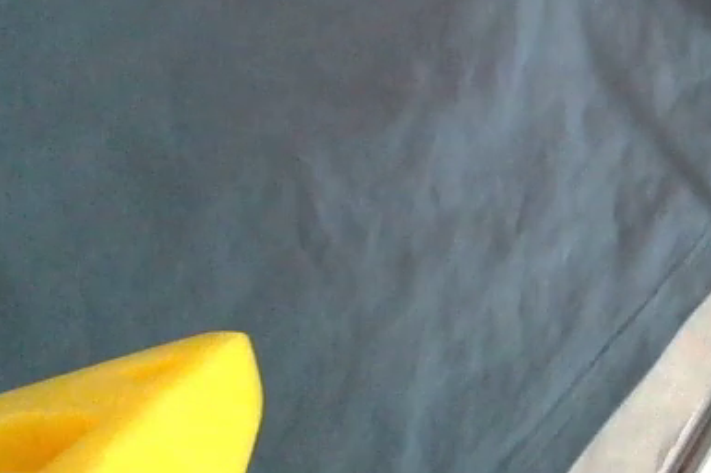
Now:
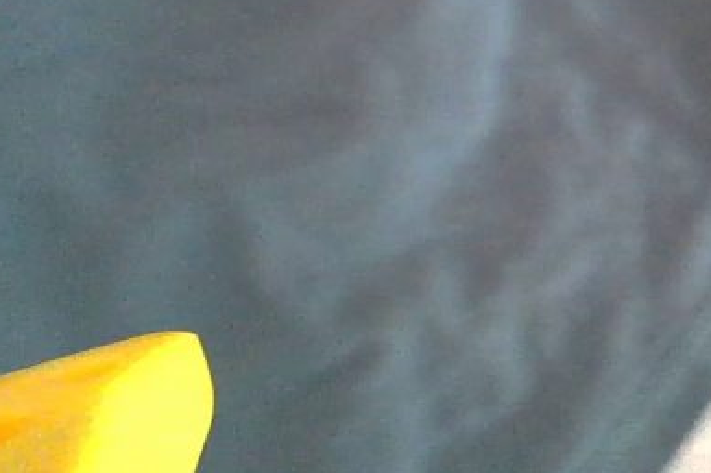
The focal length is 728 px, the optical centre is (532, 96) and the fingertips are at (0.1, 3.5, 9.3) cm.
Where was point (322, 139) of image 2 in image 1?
[371, 117]
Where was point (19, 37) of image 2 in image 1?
[124, 20]
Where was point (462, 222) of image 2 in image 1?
[480, 198]
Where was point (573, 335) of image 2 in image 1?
[558, 301]
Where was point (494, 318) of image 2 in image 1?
[500, 280]
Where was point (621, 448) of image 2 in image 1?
[584, 395]
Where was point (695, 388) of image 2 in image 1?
[642, 355]
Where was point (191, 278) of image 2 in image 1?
[256, 224]
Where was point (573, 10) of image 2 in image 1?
[575, 36]
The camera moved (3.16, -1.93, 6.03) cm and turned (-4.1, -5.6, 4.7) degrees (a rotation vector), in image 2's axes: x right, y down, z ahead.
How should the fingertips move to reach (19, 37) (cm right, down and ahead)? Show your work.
Same point in image 1: (124, 20)
Lens distortion: small
Corrected for the turn = (124, 20) rotated by (4.1, 5.6, -4.7) degrees = (203, 2)
Shift in x = 203 - 19 = 184 px
Pixels from centre = 203 - 532 = -329 px
Depth = (focal length × move right - pixels from centre × move ahead) / shift = (728 × 3.16 - (-329) × 6.03) / 184 = (2300.48 - (-1983.87)) / 184 = 4284.35 / 184 = 23.3 cm
Right of the camera ≈ -16.7 cm
Down from the camera ≈ -1.9 cm
From the fingertips = (right, down, depth) - fingertips = (-16.7, -1.9, 23.3) - (0.1, 3.5, 9.3) = (-16.8, -5.4, 14.0) cm
Between the fingers? no
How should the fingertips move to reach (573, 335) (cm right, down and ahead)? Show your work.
Same point in image 1: (558, 301)
Lens distortion: small
Corrected for the turn = (558, 301) rotated by (4.1, 5.6, -4.7) degrees = (643, 242)
Shift in y = 242 - 335 = -93 px
Pixels from centre = 242 - 96 = 146 px
Depth = (focal length × move down - pixels from centre × move ahead) / shift = (728 × (-1.93) - 146 × 6.03) / (-93) = (-1405.04 - 880.38) / (-93) = -2285.42 / (-93) = 24.6 cm
Right of the camera = (x - centre x) × depth / focal length = (573 - 532) × 24.6 / 728 = 1.4 cm
Down from the camera = (y - centre y) × depth / focal length = (335 - 96) × 24.6 / 728 = 8.1 cm
From the fingertips = (right, down, depth) - fingertips = (1.4, 8.1, 24.6) - (0.1, 3.5, 9.3) = (1.3, 4.6, 15.3) cm
Between the fingers? no
